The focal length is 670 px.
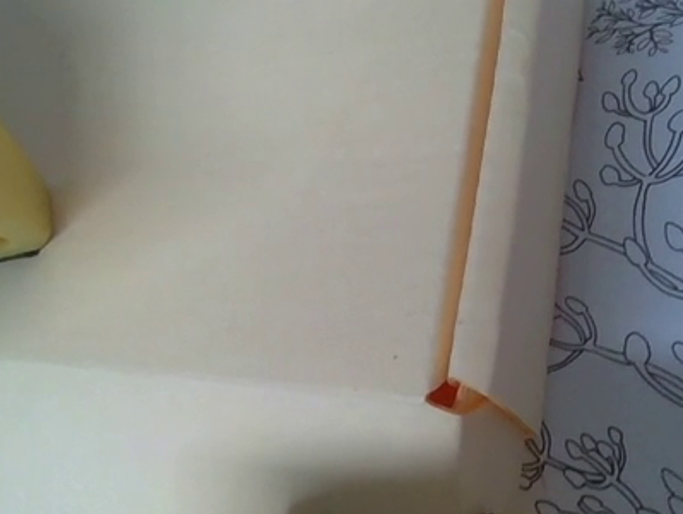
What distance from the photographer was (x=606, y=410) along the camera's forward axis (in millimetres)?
109

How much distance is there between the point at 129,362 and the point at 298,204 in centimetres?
3.8

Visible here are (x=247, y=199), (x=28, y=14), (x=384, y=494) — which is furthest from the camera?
(x=28, y=14)

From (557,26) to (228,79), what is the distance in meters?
0.058

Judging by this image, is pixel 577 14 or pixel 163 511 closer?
pixel 163 511

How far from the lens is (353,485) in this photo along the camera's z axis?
0.089 meters

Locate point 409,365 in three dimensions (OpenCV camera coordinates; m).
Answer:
(0.009, 0.015, 0.089)

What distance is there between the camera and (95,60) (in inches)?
5.61

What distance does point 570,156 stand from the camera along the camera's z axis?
0.129 m

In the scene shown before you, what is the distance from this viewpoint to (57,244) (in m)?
0.128

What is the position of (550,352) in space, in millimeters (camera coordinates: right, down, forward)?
(37, 17, 117)

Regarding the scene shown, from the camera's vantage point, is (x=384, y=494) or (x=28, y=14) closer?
(x=384, y=494)

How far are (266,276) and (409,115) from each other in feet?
0.108

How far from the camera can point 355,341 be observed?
0.093 meters

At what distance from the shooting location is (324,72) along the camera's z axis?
11.3cm

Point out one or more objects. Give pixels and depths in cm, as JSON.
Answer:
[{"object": "box", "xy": [237, 146], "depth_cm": 11.6}]

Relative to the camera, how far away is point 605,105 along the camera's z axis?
0.425ft
